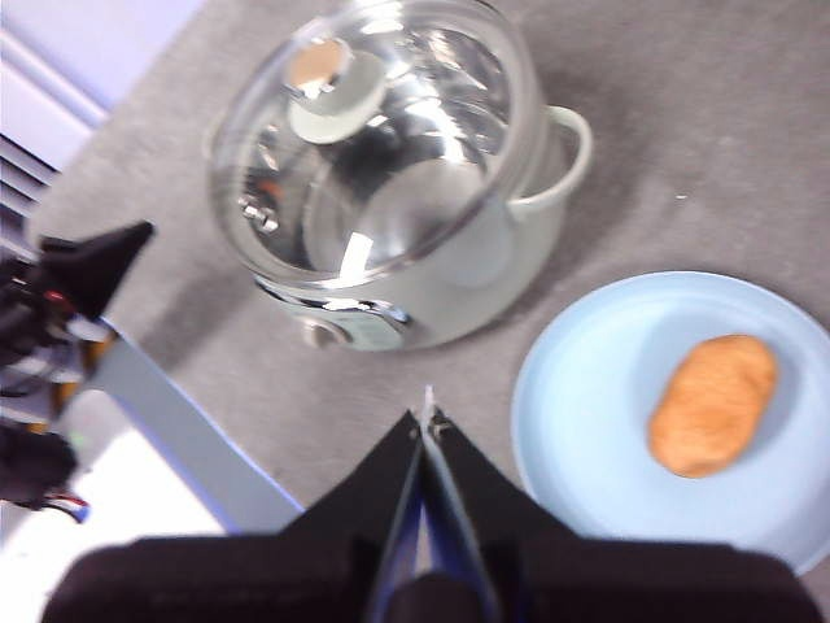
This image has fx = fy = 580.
How far does the lid located at (431, 78) lie from the point of view of this shot (cm)? Tell me briefly. The camera is 46.3 cm from the lid located at (431, 78).
I want to know how far the lid located at (431, 78) is from the brown potato located at (719, 392). Answer in cm. Tell me briefly. Somewhere around 31.0 cm.
Length of the brown potato located at (719, 392) (cm)? Tell me briefly. Best guess, 8.9 cm.
Find which of the brown potato located at (719, 392) and the plate located at (598, 369) lies farther from the camera. Tell me briefly. My answer is the plate.
